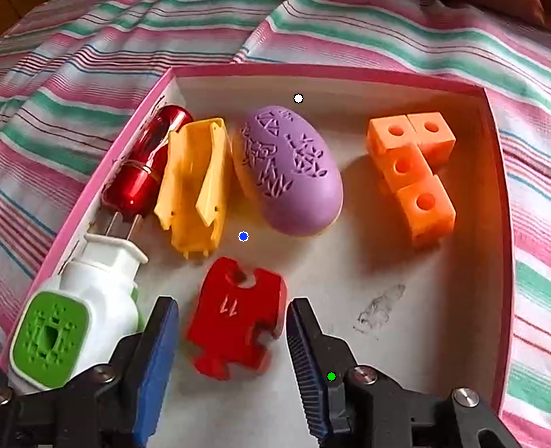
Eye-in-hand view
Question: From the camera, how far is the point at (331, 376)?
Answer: Around 8.1 centimetres.

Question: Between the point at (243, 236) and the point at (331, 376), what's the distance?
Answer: It's about 9.1 centimetres.

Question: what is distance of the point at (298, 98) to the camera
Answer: Estimated at 18.5 centimetres.

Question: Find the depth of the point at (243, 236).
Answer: Depth: 16.1 centimetres.

